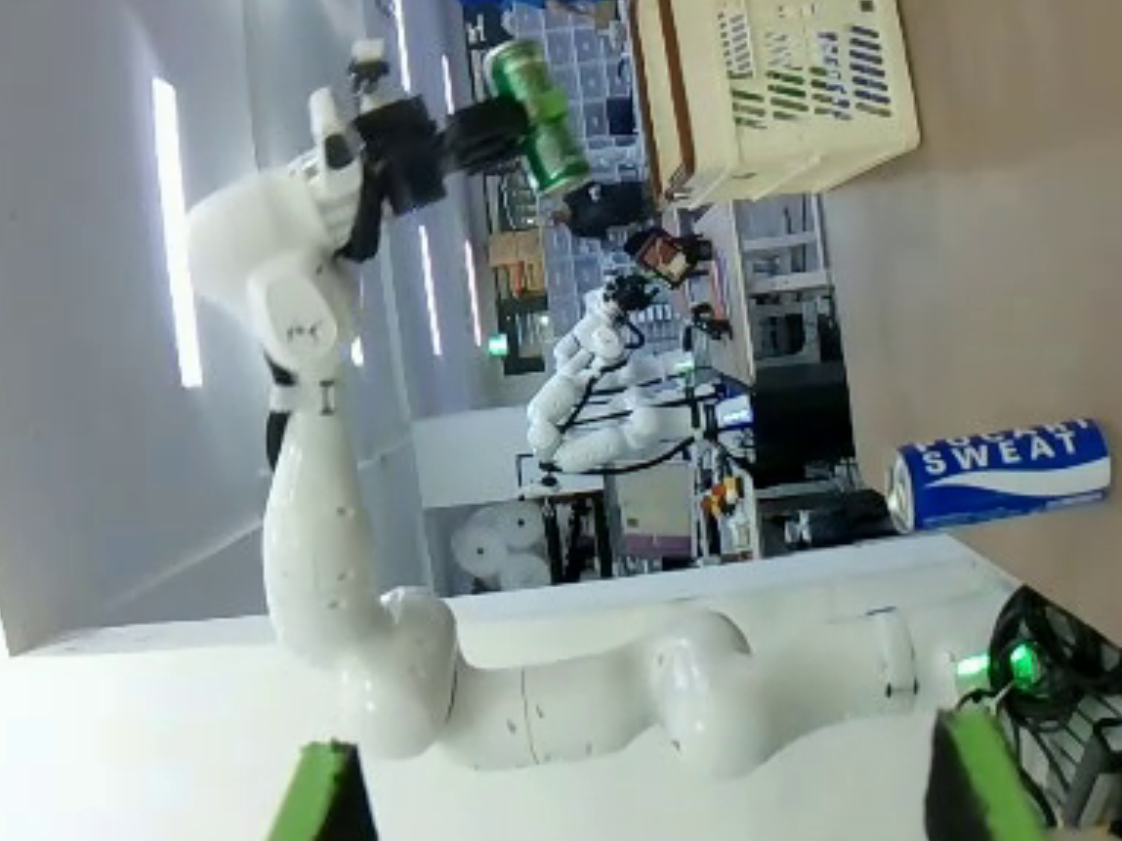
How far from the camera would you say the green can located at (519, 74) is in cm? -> 84.8
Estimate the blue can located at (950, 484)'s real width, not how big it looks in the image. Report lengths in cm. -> 4.6
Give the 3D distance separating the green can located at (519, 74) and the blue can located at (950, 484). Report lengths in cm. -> 50.0
